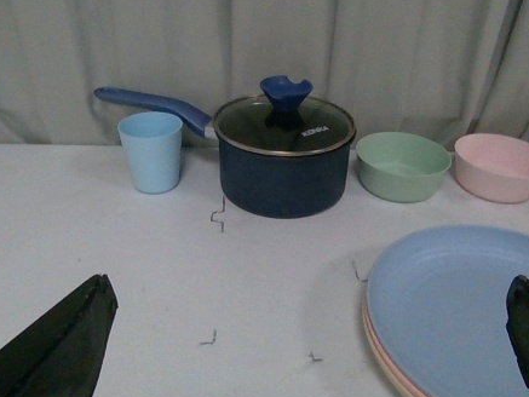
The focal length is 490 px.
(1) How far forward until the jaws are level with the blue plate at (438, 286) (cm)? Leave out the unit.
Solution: 26.1
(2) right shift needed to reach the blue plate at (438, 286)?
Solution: yes
